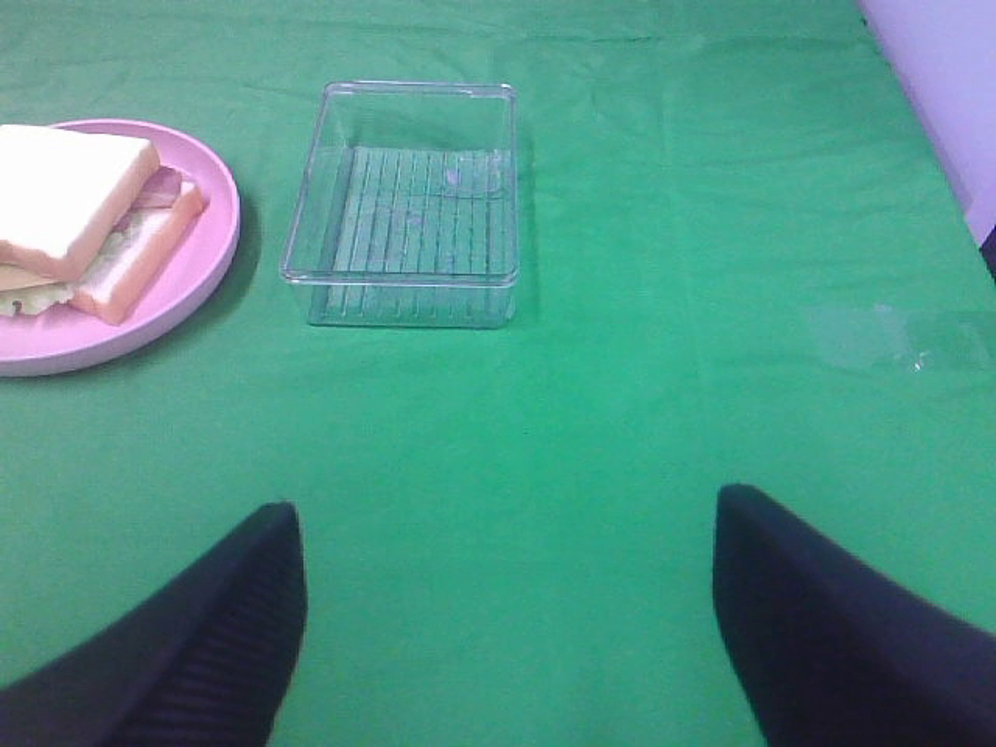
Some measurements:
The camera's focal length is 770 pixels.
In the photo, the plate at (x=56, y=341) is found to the left of the gripper.
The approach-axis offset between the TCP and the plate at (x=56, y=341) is 12.1 in.
